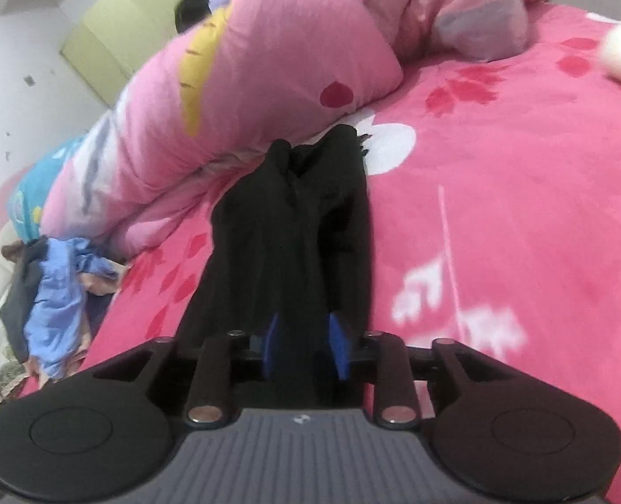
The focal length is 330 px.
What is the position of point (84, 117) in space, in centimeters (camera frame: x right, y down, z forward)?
(-149.8, -89.2, 166.2)

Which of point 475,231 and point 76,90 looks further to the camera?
point 76,90

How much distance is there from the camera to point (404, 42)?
38.7 centimetres

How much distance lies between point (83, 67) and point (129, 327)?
2.279m

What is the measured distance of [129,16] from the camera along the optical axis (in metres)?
1.448

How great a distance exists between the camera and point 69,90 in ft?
5.151

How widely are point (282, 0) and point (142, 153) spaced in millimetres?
313

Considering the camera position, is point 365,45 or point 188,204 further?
point 188,204

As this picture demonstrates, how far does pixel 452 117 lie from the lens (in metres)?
0.292

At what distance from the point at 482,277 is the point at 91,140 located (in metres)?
0.633

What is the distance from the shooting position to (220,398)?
2.42 inches

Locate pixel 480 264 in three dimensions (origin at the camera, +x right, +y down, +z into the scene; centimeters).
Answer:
(10.2, 0.8, 17.9)

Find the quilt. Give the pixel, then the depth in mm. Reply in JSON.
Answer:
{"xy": [253, 82], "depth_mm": 359}

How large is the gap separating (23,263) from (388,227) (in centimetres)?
64.8

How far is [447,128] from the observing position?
0.286 meters

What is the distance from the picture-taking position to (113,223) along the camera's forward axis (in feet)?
1.868

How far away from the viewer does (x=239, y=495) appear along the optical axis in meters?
0.038

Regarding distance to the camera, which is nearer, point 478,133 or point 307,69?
point 478,133
